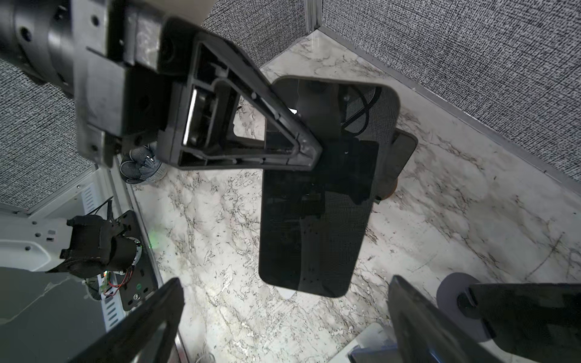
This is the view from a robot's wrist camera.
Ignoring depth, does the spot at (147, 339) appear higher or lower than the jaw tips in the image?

lower

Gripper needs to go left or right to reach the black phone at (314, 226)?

right

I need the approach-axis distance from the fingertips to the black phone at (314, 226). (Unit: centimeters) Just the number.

4.7

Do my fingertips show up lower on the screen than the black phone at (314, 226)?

yes

